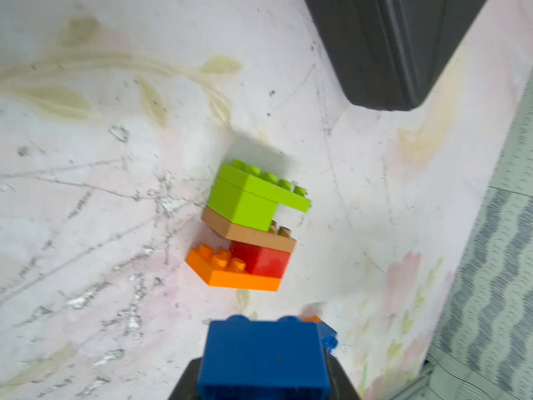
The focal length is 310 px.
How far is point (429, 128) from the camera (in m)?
0.382
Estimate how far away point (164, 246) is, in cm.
19.6
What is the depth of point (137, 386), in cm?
21.3
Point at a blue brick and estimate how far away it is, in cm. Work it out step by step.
Location: (263, 384)
Edge pixels: (198, 389), (328, 392)
Size in the image = √((328 - 198)² + (392 - 389)²) = 130 px
Actual size ≈ 3.2 cm
Distance from the camera = focal length · actual size / size in the image = 310 · 3.2 / 130 = 7.6 cm
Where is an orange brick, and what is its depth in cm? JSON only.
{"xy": [219, 269], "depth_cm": 19.0}
